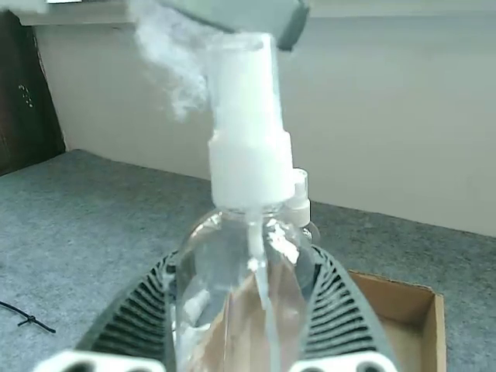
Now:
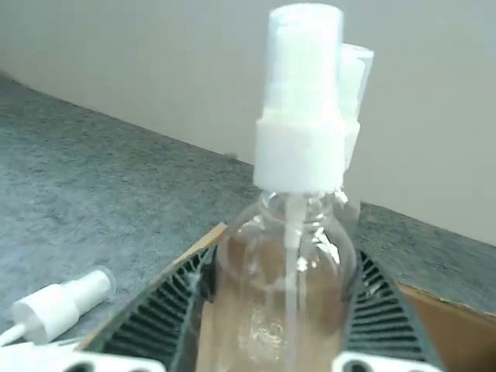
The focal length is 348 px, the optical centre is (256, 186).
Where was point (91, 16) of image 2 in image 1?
[146, 105]
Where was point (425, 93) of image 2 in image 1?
[390, 133]
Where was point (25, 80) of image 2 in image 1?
[102, 153]
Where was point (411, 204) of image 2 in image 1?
[397, 209]
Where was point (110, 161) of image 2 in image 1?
[183, 212]
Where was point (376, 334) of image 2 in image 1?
on the gripper
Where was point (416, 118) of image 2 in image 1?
[388, 151]
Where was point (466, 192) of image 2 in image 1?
[433, 196]
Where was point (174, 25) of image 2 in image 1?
[208, 106]
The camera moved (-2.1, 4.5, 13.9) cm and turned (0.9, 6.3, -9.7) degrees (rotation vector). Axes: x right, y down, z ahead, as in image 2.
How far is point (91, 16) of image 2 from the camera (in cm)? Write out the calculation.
In image 1: (146, 105)
Lens distortion: small
Corrected for the turn = (146, 105) rotated by (-0.9, -6.3, 9.7) degrees = (119, 86)
Shift in y = 86 - 16 = 70 px
Pixels from centre = 86 - 186 = -100 px
Depth = (focal length * move down - pixels from centre * move ahead) / shift = (348 * 4.5 - (-100) * 13.9) / 70 = (1566 - (-1390)) / 70 = 2956 / 70 = 42.2 cm
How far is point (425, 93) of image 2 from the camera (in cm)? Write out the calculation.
In image 1: (390, 133)
Lens distortion: small
Corrected for the turn = (390, 133) rotated by (-0.9, -6.3, 9.7) degrees = (354, 160)
Shift in x = 354 - 425 = -71 px
Pixels from centre = 354 - 256 = 98 px
Depth = (focal length * move right - pixels from centre * move ahead) / shift = (348 * (-2.1) - 98 * 13.9) / (-71) = (-730.8 - 1362.2) / (-71) = -2093 / (-71) = 29.5 cm
